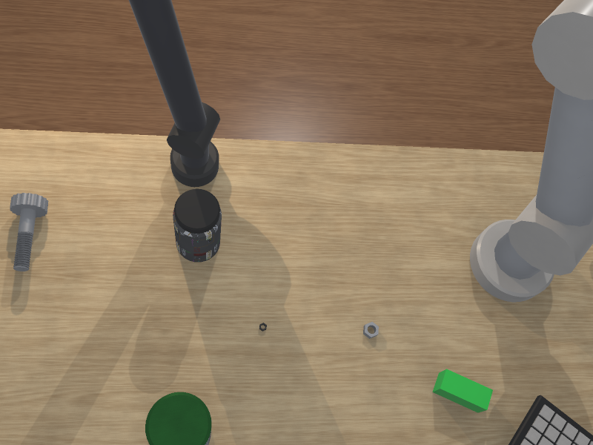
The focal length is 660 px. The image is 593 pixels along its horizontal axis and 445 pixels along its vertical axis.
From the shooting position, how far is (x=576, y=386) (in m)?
0.929

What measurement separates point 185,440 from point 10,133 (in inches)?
20.97

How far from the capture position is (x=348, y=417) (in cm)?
87.2

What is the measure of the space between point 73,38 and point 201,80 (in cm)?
37.4

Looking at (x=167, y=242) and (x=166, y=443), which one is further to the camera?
(x=167, y=242)

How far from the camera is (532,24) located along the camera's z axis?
6.728ft

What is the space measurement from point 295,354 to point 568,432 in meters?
0.382

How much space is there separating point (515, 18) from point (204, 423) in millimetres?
1757

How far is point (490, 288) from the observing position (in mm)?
950

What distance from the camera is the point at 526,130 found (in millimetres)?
1894

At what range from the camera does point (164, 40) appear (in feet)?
2.293

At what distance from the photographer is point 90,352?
862mm

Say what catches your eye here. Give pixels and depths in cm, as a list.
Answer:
- bolt [27, 223]: 88.3 cm
- jar [197, 225]: 81.8 cm
- nut [373, 327]: 91.8 cm
- block [462, 391]: 87.2 cm

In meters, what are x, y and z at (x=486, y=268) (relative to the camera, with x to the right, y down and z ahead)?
(0.273, 0.065, 0.942)

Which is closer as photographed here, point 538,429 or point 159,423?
point 159,423

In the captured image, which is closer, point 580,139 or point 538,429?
point 580,139

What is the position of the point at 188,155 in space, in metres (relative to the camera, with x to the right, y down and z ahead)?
(-0.146, -0.091, 0.890)

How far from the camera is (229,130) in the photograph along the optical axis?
5.804 ft
